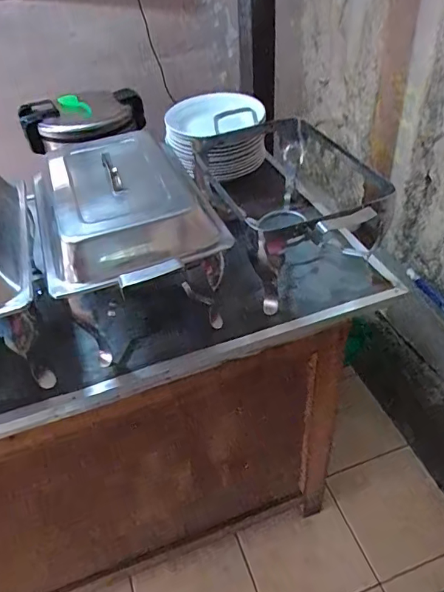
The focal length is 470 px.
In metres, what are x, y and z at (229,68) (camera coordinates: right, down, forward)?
(0.034, -1.059, 2.185)

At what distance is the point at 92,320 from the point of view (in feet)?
2.157

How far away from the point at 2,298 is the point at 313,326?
18.70 inches

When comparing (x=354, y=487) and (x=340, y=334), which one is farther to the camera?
(x=354, y=487)

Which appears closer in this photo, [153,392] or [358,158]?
[153,392]

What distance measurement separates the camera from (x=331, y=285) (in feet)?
2.811

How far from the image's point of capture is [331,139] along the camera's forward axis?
7.093ft

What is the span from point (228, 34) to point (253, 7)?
0.985 meters

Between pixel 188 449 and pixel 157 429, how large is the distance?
10.8 centimetres

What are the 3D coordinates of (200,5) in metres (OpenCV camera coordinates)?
(-0.094, -1.286, 2.071)

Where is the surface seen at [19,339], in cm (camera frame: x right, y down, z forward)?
(-26.9, 5.7, 62.2)

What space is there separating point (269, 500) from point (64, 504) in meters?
0.491

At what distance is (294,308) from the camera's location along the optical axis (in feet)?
2.683

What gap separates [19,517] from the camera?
0.863 metres

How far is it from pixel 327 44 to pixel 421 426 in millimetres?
1686

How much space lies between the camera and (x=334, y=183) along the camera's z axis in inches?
85.57

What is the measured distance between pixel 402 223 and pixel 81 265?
1428mm

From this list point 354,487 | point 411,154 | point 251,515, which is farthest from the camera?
point 411,154

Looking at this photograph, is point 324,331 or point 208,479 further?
point 208,479

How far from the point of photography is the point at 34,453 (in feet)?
2.493

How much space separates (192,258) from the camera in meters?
0.637

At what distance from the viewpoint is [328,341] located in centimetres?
84.2

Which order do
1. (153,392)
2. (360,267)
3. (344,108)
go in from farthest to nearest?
1. (344,108)
2. (360,267)
3. (153,392)
